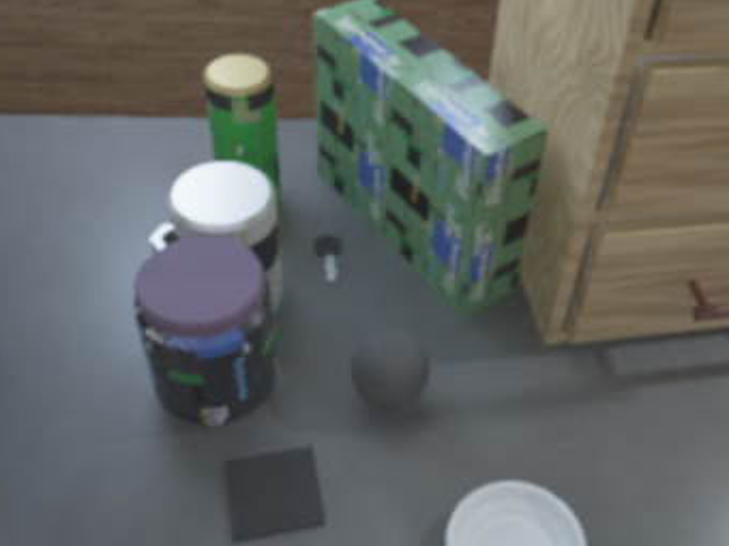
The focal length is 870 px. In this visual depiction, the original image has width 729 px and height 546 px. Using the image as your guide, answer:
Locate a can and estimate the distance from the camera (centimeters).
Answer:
(243,114), 68.7 centimeters

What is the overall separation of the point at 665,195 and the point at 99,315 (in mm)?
431

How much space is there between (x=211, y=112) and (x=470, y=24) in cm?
56.2

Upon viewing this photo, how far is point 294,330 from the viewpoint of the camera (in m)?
0.683

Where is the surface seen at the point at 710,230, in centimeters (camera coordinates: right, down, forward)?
(24.3, -3.0, 58.8)

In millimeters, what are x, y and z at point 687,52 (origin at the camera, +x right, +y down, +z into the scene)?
(188, -129, 490)

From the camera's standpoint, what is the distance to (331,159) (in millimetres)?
774

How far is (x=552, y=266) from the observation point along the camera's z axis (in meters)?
0.641

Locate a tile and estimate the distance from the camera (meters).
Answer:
[273,493], 0.582 meters

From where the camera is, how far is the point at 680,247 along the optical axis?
23.50 inches

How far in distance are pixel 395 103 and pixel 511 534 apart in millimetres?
316

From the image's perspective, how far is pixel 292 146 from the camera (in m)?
0.840

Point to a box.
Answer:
(425, 153)

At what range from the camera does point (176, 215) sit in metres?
0.613

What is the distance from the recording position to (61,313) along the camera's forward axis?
692mm

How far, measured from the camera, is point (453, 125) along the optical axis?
1.951ft
